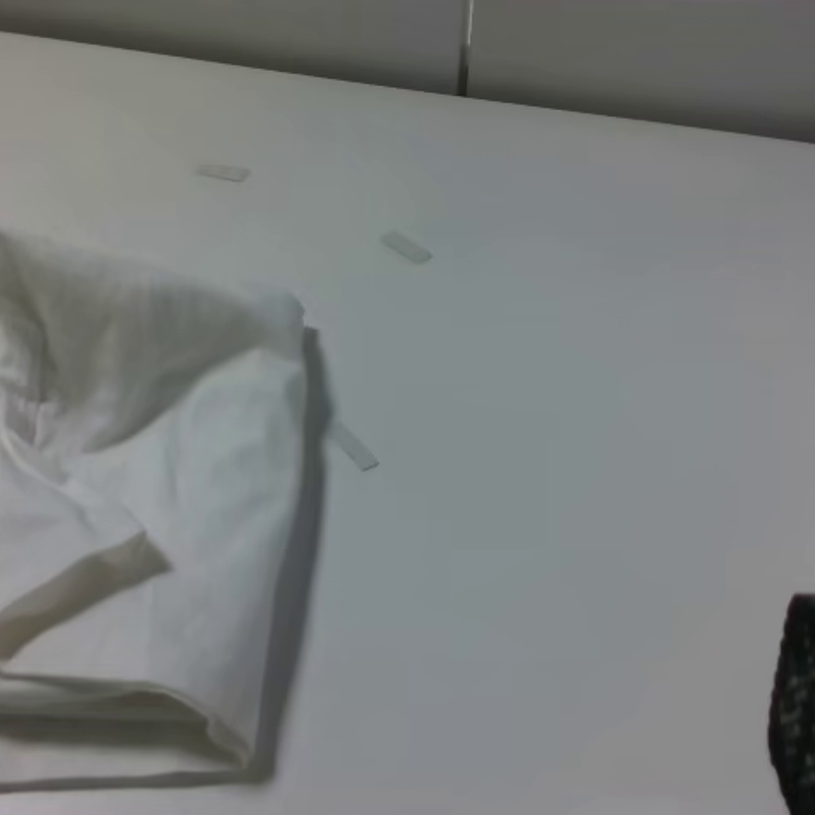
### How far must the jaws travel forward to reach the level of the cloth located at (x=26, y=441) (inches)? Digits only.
12.2

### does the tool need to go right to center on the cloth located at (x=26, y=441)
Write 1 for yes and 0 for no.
0

